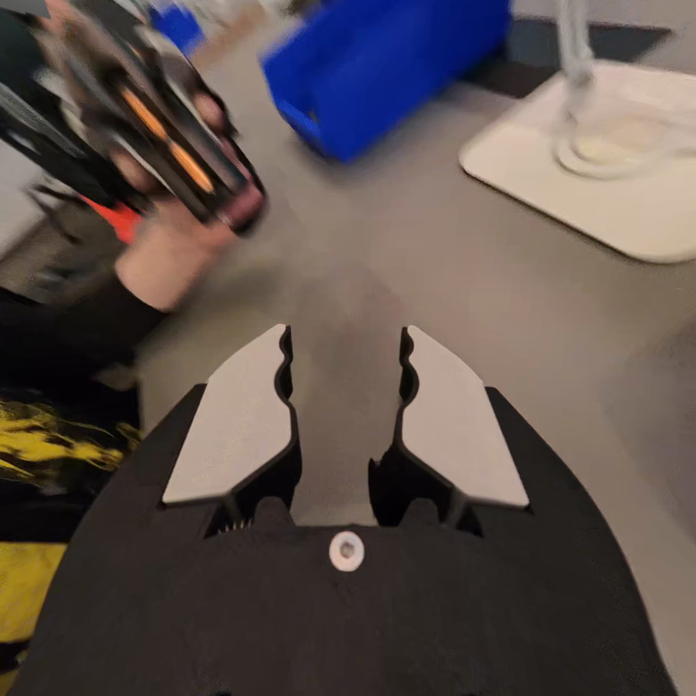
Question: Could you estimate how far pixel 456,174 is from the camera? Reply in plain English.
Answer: The distance between the lens and pixel 456,174 is 319 mm.

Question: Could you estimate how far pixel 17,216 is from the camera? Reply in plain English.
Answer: The distance between the lens and pixel 17,216 is 3711 mm.

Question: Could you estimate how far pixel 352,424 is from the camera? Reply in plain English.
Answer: The distance between the lens and pixel 352,424 is 246 mm.

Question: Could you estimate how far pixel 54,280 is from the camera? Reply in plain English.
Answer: The distance between the lens and pixel 54,280 is 2746 mm.

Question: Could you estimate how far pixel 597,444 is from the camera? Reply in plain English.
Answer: The distance between the lens and pixel 597,444 is 178 mm.

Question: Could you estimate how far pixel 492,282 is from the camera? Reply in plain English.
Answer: The distance between the lens and pixel 492,282 is 250 mm.

